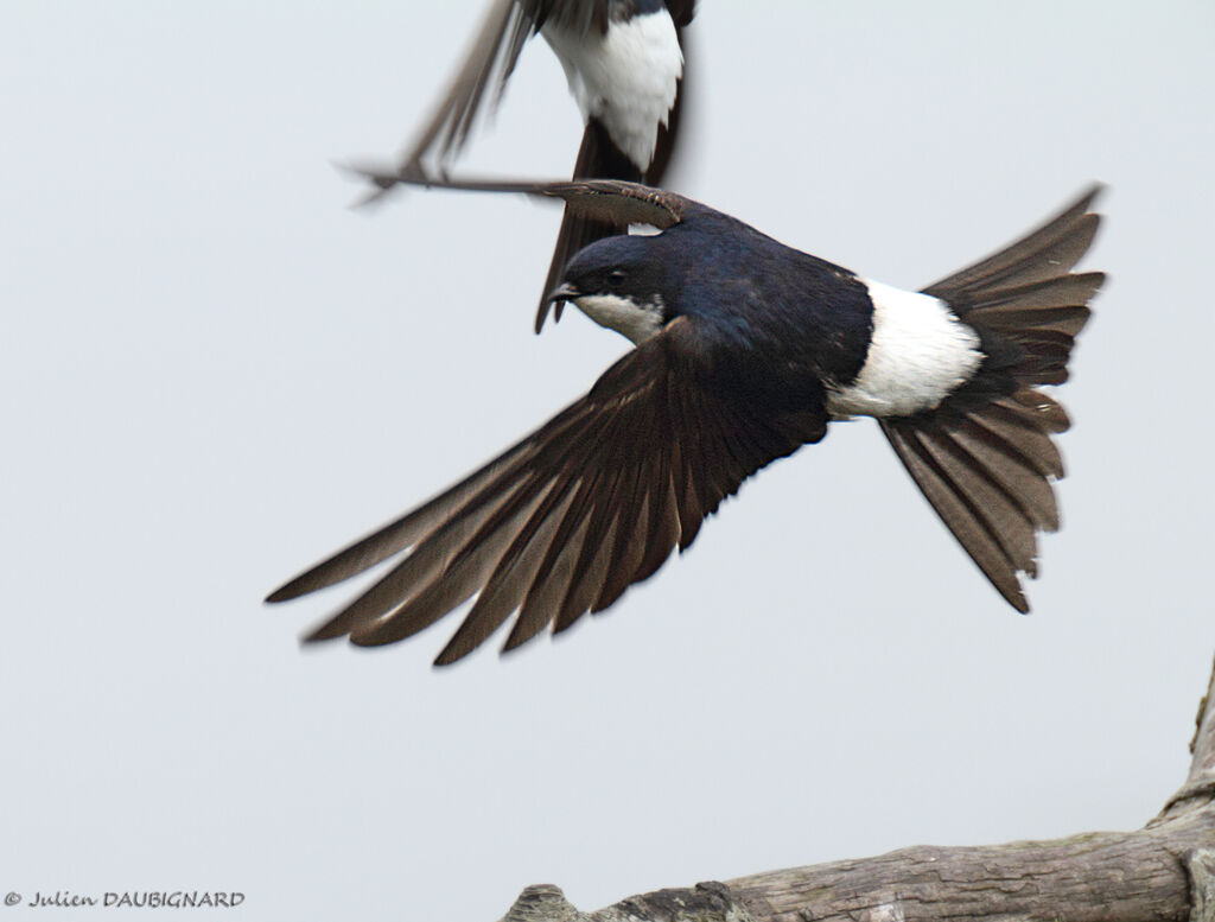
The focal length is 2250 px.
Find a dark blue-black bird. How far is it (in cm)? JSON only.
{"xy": [737, 417], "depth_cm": 42.4}
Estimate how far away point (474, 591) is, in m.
0.408
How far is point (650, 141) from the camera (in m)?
0.535
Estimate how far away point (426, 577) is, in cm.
40.3
